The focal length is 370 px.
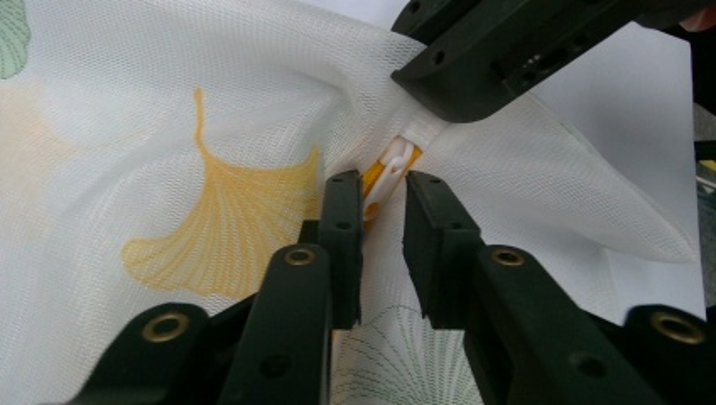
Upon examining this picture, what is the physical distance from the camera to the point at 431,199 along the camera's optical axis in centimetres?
7.9

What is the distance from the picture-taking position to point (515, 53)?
0.085 meters

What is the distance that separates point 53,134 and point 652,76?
25.4 cm

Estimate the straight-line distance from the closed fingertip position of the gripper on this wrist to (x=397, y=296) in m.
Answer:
0.028

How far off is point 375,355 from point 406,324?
0.013m

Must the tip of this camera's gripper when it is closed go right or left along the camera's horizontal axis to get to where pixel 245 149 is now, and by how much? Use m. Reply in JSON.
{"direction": "left", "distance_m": 0.043}

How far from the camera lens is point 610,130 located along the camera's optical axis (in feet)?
0.524

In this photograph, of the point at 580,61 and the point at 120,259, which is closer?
the point at 120,259

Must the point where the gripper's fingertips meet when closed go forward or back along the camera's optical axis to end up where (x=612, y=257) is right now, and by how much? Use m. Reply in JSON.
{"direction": "forward", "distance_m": 0.023}

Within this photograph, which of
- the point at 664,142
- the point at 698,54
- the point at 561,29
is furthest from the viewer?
the point at 698,54

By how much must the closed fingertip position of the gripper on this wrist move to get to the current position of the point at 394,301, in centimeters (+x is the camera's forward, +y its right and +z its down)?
(0.3, 0.1, 2.9)

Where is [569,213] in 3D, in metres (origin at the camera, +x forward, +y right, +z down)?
(0.103, 0.060, 0.003)

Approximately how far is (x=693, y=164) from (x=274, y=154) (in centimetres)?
18.1

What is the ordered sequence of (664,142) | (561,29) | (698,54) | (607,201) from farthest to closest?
(698,54) > (664,142) > (607,201) > (561,29)

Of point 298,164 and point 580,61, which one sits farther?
point 580,61

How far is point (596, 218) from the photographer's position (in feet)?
0.333

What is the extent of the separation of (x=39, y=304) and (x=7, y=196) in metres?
0.035

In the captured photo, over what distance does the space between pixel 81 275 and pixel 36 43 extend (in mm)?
78

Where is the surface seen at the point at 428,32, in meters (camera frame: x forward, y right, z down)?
(0.105, 0.020, -0.049)

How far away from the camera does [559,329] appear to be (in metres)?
0.046

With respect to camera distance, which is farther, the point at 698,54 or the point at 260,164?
the point at 698,54

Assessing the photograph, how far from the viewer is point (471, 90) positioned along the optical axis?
0.093 meters

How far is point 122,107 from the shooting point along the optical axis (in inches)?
4.68

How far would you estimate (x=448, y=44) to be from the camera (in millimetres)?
92

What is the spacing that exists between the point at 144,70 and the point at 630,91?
205 mm

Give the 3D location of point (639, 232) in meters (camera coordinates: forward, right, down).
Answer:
(0.103, 0.080, 0.008)

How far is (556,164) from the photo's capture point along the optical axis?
0.103 metres
